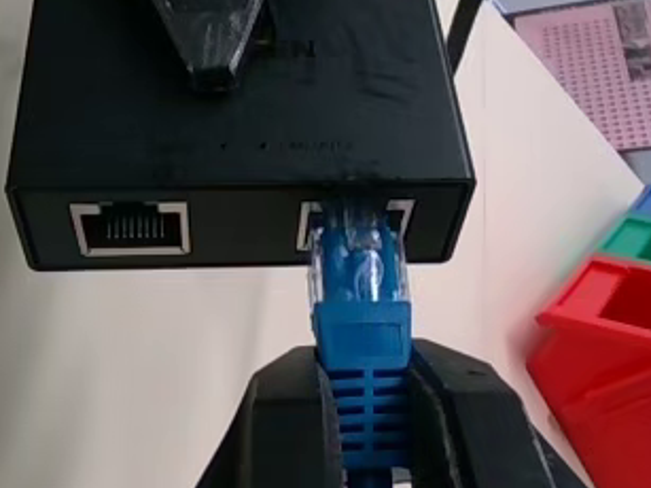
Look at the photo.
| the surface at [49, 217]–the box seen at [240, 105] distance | 3.0 cm |
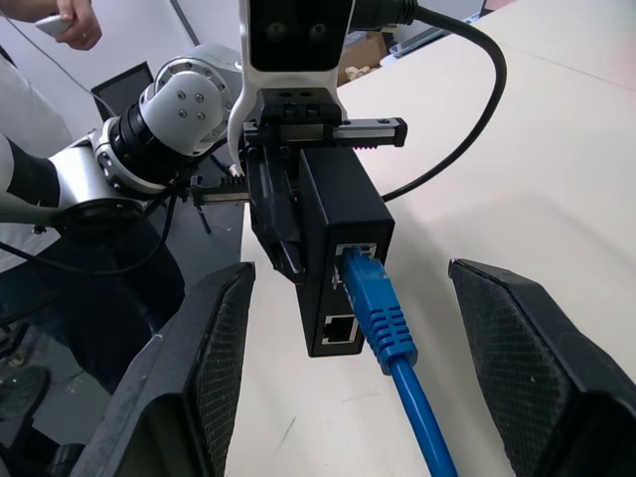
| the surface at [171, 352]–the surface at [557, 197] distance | 28.9 cm |
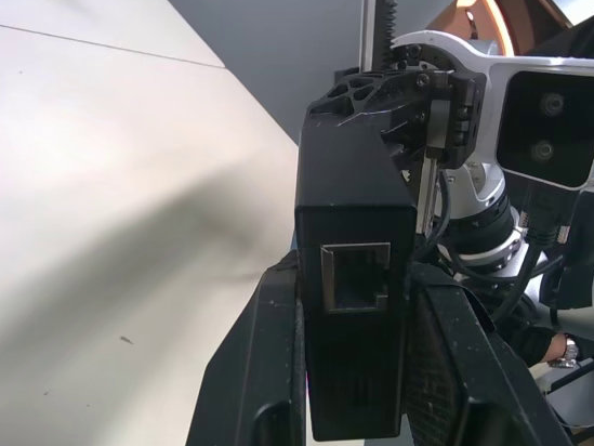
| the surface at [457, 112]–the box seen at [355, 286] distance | 10.3 cm |
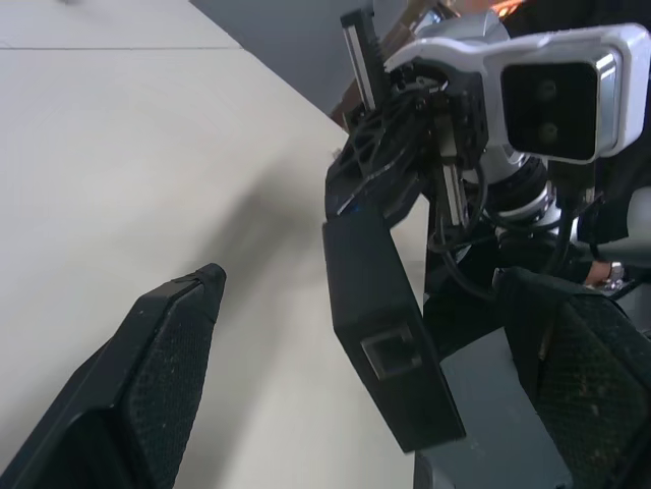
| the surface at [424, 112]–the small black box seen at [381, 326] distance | 10.8 cm |
